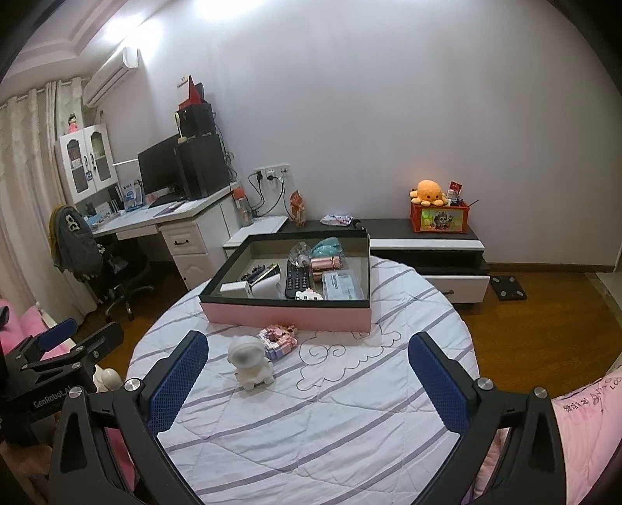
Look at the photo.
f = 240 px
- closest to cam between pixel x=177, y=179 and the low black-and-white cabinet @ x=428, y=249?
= low black-and-white cabinet @ x=428, y=249
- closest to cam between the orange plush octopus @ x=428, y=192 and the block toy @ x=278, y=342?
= block toy
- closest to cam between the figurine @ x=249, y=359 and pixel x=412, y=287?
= figurine @ x=249, y=359
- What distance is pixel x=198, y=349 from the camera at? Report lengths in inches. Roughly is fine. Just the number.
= 4
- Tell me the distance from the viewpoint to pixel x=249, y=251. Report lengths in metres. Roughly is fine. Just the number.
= 0.56
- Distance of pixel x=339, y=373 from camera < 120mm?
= nope
